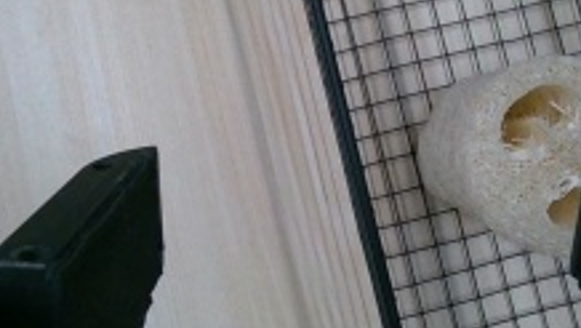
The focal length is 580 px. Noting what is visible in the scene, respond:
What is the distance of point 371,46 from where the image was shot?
25.6 centimetres

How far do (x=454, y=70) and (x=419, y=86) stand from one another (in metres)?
0.02

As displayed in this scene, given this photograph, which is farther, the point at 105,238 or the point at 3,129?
the point at 3,129

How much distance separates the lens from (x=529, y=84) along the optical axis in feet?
0.56

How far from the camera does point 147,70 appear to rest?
25.8cm

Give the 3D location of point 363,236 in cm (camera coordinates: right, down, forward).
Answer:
(2.2, 2.1, 17.4)

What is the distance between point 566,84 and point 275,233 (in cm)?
13.4

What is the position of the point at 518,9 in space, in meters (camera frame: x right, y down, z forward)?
(0.103, -0.070, 0.254)

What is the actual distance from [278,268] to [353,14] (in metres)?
0.12

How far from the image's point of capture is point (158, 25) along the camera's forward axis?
259 millimetres

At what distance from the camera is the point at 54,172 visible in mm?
258

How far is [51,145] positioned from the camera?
25.8 centimetres

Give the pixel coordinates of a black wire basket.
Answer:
(334, 86)

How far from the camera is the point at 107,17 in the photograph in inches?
10.23

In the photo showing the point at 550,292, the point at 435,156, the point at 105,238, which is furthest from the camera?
the point at 550,292

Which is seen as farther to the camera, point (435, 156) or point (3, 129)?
point (3, 129)

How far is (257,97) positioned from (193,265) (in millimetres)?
78

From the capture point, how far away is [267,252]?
25.4 cm
